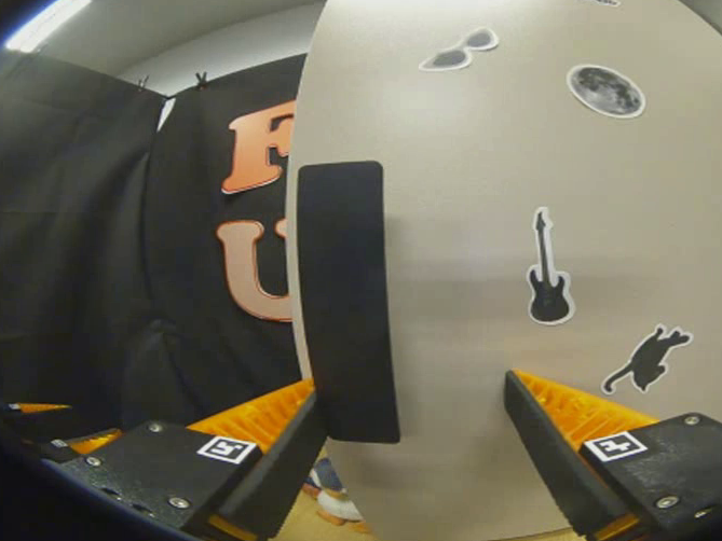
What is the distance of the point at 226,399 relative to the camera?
0.70 meters

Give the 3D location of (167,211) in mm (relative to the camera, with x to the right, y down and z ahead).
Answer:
(-520, -166, 721)

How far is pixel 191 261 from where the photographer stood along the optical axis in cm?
78.6

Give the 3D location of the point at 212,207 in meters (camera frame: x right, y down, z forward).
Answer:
(-0.401, -0.181, 0.776)

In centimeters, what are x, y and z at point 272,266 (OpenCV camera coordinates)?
(-23.0, -1.0, 82.3)

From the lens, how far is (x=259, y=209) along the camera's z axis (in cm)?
80.1

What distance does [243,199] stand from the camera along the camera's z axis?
2.589 feet

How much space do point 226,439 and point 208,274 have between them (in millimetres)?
811

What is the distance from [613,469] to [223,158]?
3.040 feet

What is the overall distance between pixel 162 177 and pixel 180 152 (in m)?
0.10

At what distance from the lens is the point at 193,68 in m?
0.82

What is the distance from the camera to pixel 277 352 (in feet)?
2.83

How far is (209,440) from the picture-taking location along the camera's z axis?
7.8 centimetres

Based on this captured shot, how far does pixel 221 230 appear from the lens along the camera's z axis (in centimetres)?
78.7

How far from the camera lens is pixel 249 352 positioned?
850mm
